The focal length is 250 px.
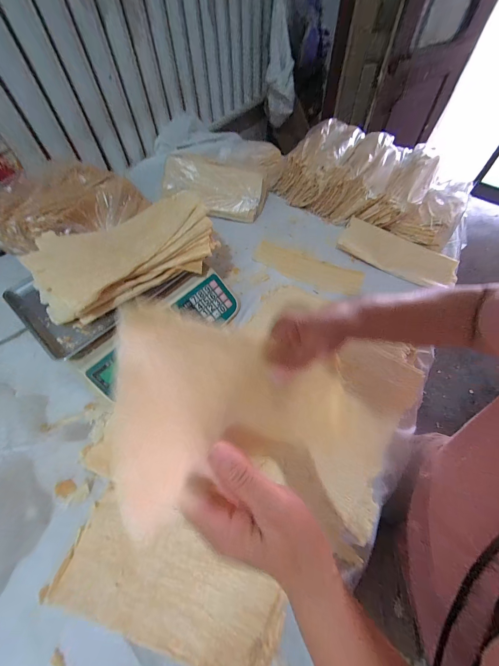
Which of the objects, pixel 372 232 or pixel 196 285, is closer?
pixel 196 285

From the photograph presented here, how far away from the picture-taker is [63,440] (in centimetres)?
41.9

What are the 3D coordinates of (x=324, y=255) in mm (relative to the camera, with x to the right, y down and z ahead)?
(199, -207, 667)

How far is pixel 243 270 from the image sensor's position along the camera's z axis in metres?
0.640

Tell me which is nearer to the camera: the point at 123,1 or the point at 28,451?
the point at 28,451

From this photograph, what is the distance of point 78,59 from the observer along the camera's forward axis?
0.704m

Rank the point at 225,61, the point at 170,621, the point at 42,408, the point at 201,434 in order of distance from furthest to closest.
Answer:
the point at 225,61
the point at 42,408
the point at 170,621
the point at 201,434

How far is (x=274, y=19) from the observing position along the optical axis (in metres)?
1.002

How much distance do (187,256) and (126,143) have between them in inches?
30.54

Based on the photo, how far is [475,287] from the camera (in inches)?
12.54

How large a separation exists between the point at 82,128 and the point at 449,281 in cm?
114.1

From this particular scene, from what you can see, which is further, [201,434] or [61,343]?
[61,343]

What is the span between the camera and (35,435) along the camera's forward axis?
417 millimetres

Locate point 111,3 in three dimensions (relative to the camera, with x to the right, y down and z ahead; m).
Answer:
(-0.383, -0.916, 0.695)

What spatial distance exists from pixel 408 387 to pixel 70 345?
1.901 feet

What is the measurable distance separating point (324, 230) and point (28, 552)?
0.890m

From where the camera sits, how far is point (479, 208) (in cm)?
166.6

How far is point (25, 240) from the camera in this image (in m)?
0.617

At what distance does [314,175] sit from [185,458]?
2.504ft

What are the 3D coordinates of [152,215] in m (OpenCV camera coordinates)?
(-0.197, -0.238, 0.506)

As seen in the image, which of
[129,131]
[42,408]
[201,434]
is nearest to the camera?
[201,434]

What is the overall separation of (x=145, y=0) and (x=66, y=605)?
1.405 metres

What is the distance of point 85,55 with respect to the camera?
712 mm
